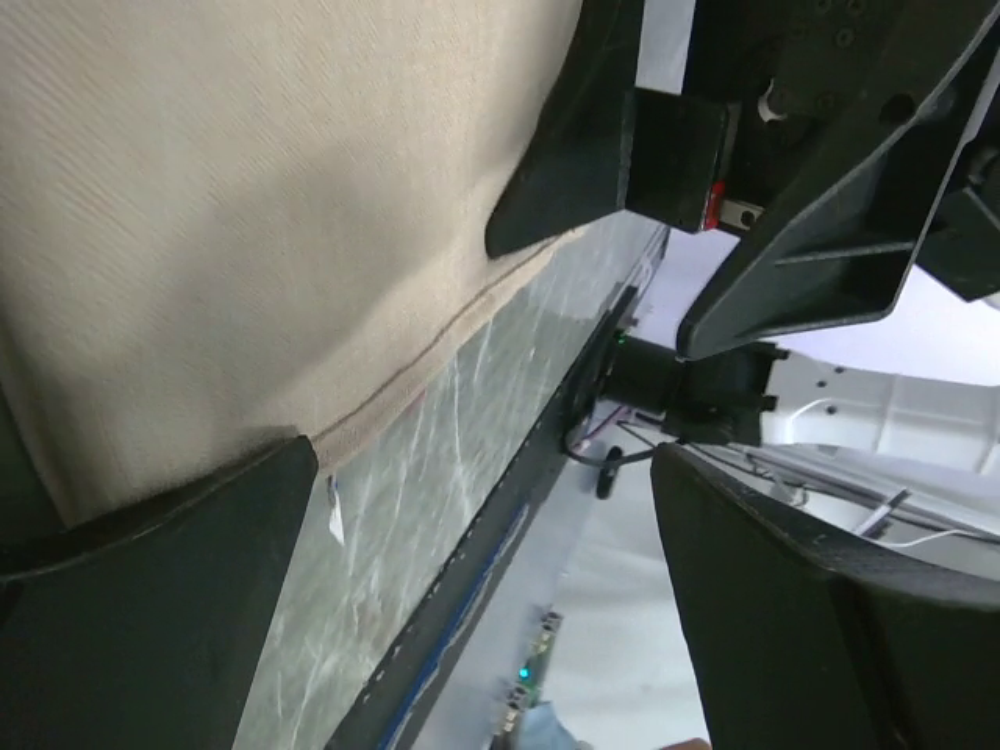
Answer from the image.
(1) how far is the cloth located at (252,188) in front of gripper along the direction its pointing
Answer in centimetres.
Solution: 1.9 centimetres
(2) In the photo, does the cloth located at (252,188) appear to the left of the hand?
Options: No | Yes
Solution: Yes
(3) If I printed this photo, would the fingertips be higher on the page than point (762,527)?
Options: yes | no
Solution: yes
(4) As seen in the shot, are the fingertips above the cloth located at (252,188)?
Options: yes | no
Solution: no
